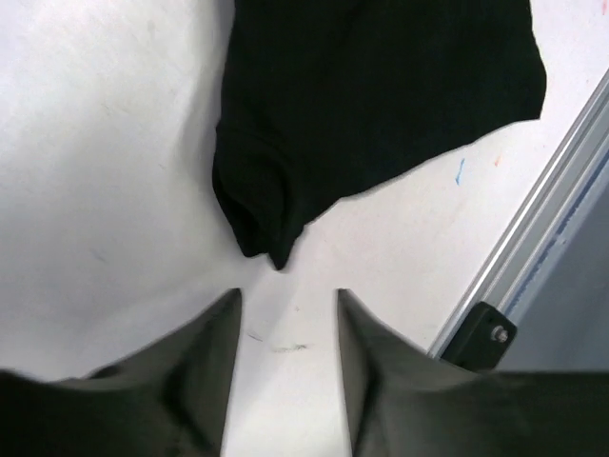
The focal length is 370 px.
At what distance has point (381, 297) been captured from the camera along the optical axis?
0.754ft

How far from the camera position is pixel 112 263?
14.1cm

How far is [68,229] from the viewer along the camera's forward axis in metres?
0.130

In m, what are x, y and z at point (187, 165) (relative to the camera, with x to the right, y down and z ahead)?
(-0.048, -0.026, 0.144)

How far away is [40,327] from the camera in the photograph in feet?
0.443

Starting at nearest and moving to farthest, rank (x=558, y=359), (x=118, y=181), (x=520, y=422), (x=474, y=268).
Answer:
(x=520, y=422) → (x=118, y=181) → (x=474, y=268) → (x=558, y=359)

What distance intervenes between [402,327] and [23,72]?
0.234 metres

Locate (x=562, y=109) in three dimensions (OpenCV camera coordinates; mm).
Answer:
(184, -89, 268)

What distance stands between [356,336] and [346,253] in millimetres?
111

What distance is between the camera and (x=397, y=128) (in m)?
0.184

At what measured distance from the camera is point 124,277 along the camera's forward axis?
0.145 metres

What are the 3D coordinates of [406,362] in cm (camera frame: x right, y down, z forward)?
(2.0, 2.7, 7.8)

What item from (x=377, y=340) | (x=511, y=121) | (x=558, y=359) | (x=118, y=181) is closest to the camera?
(x=377, y=340)

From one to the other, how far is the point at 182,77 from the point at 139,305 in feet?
0.299

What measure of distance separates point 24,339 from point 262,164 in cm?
10.7

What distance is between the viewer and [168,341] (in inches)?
3.55

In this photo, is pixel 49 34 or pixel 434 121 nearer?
pixel 49 34

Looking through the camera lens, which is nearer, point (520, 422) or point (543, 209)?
point (520, 422)

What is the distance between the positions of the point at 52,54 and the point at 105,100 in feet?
0.059

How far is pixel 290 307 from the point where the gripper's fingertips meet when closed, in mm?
49

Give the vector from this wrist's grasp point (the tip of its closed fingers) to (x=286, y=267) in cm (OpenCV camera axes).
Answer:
(-0.4, -0.7, 3.7)

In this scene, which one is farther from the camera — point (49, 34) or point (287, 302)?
point (287, 302)

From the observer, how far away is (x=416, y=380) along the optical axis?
64 millimetres

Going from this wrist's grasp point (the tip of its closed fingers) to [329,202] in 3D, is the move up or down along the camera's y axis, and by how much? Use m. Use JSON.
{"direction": "up", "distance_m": 0.039}

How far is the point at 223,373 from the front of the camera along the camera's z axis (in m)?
0.102

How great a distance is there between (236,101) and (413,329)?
19.6 cm

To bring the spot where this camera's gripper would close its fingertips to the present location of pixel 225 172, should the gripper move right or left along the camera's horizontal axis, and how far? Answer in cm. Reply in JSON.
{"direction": "left", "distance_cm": 2.5}
